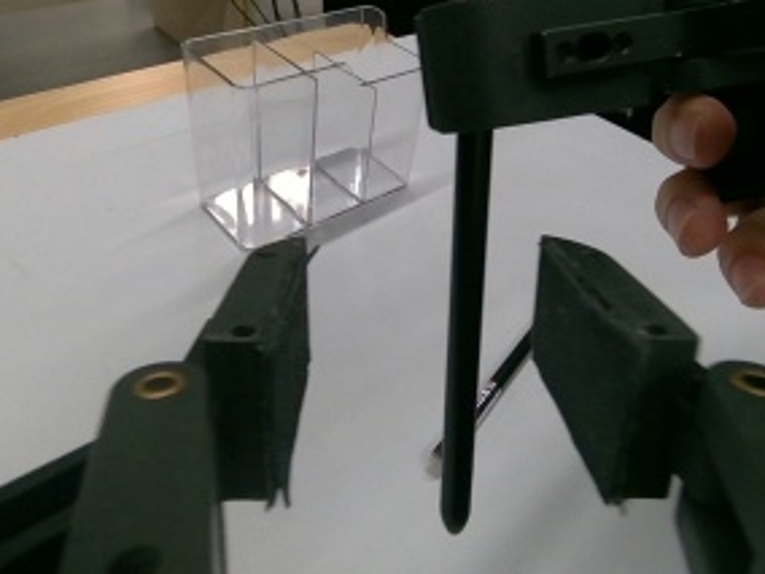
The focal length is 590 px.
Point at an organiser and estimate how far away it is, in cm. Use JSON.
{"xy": [305, 130], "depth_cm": 30.4}
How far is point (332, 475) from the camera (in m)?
0.236
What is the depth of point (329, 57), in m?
0.358
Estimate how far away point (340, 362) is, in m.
0.279
